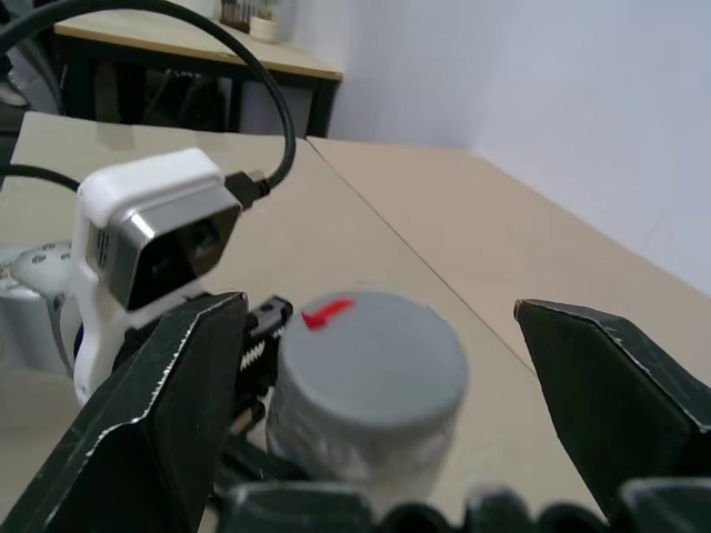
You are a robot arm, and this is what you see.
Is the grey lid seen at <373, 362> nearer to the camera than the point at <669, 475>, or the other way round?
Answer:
the point at <669, 475>
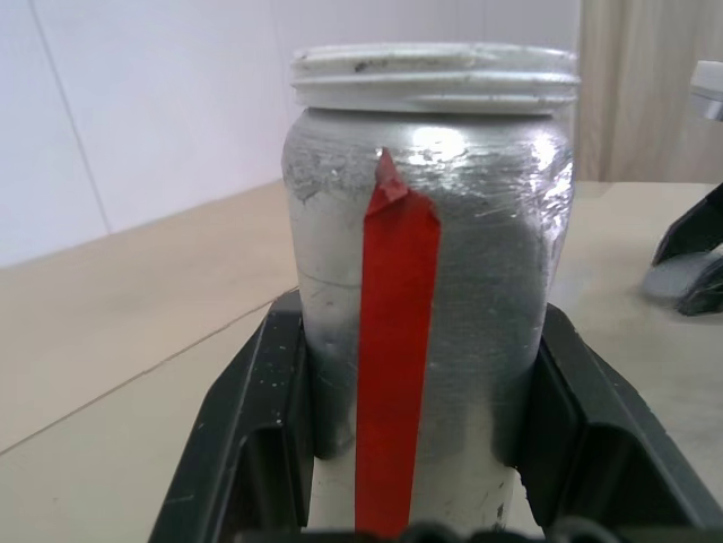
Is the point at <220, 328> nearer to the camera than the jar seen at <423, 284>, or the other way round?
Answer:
the jar seen at <423, 284>
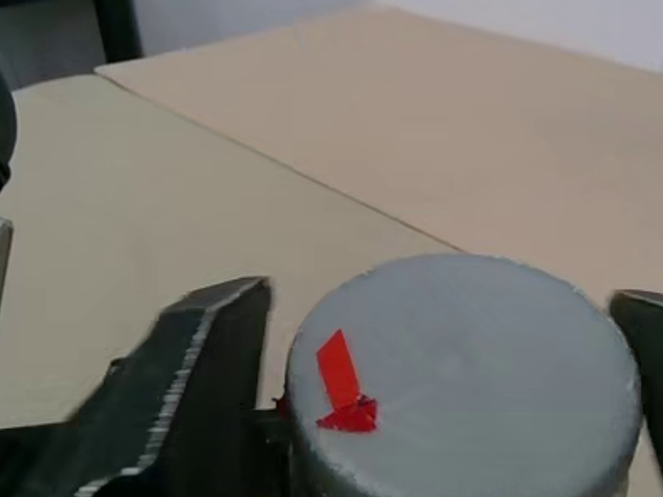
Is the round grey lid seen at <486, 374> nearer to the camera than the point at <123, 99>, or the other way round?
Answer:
the round grey lid seen at <486, 374>
